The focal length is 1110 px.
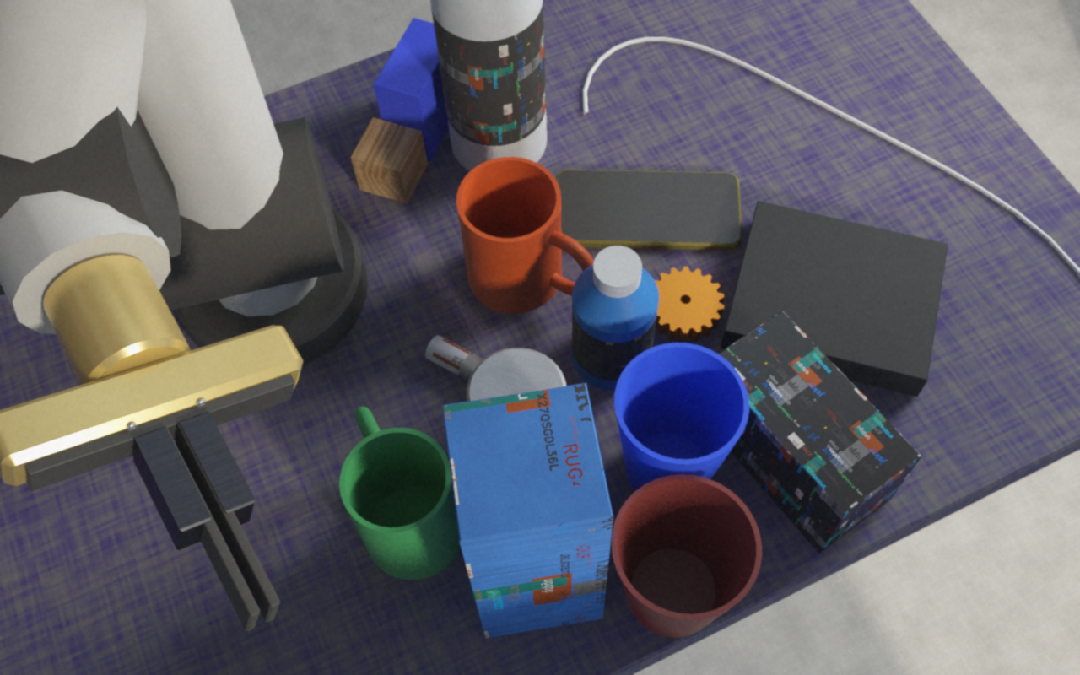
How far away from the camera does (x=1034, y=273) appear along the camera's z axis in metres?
0.813

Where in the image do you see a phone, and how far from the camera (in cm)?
[651, 209], 83.8 cm

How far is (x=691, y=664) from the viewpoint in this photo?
161.2 centimetres

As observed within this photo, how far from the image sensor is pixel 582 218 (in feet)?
2.740

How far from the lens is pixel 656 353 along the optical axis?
2.207 ft

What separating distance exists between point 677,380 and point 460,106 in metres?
0.262

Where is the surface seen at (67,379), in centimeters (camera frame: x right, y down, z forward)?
(-33.6, 3.0, 78.9)

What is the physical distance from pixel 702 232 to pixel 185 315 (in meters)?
0.377

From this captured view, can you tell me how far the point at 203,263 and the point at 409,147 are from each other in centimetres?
20.5

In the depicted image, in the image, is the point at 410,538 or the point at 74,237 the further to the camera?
the point at 410,538

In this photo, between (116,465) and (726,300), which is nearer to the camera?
(116,465)

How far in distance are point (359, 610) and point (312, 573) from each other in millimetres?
41

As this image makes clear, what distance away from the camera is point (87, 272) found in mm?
541

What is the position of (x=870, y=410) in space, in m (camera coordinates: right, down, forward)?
(0.203, 0.045, 0.681)

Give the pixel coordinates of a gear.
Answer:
(688,305)

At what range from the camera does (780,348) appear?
27.67 inches

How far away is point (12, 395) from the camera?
0.784 metres

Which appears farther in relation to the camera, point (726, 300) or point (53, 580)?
point (726, 300)

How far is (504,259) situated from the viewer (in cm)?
74.3
